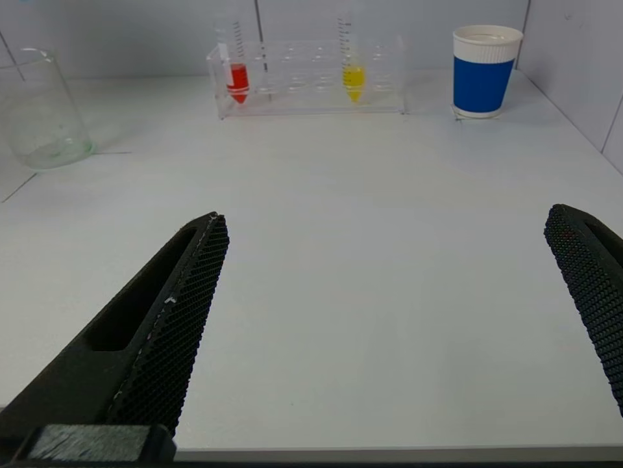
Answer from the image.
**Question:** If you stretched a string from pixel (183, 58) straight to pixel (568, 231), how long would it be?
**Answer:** 697 mm

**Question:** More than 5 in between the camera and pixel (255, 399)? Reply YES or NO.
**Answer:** YES

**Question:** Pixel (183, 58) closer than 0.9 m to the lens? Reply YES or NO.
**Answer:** YES

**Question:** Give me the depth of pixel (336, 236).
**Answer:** 337 mm

